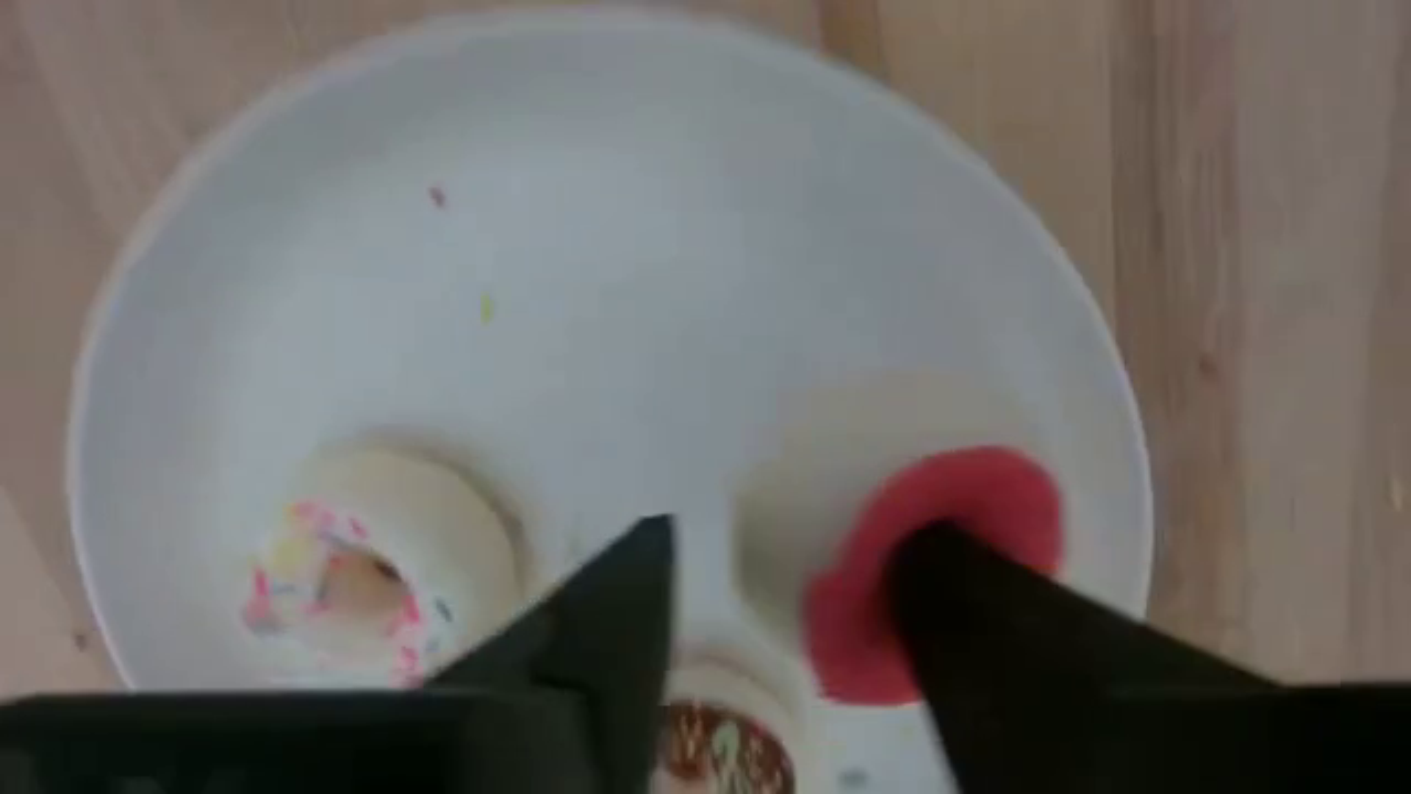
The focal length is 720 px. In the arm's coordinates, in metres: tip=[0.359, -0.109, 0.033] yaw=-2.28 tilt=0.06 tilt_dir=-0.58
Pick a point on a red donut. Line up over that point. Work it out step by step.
Red donut: pixel (882, 543)
Where the gripper would land: (765, 456)
Offset right in the image ≈ 0.014 m
Offset up in the image ≈ 0.003 m
Image right, in the arm's axes = (cos(yaw), sin(yaw)) = (cos(-2.28), sin(-2.28)) = (-0.651, -0.759)
Image up, in the arm's axes = (-sin(yaw), cos(yaw)) = (0.759, -0.651)
Move = offset right × image right + offset up × image up = 0.014 × (-0.651, -0.759) + 0.003 × (0.759, -0.651) = (-0.007, -0.013) m
Goal = tip + move = (0.359, -0.109) + (-0.007, -0.013) = (0.352, -0.122) m
Length of the move = √((-0.007)² + (-0.013)²) = 0.015 m
Lined up before moving (within 0.02 m)? 0.015 < 0.02, so yes
